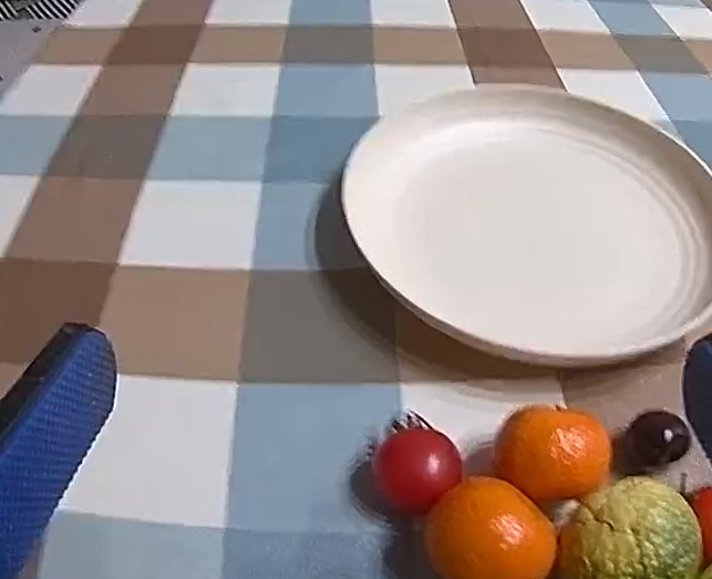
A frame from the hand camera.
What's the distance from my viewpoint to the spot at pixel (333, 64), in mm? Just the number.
503
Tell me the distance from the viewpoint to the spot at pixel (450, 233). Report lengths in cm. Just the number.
36.0
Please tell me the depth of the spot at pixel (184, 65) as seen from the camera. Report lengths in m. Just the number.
0.502
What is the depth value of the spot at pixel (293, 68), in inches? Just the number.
19.7
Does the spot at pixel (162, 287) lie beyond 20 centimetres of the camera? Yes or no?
yes
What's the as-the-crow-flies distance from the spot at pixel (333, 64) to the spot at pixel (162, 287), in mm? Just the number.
248
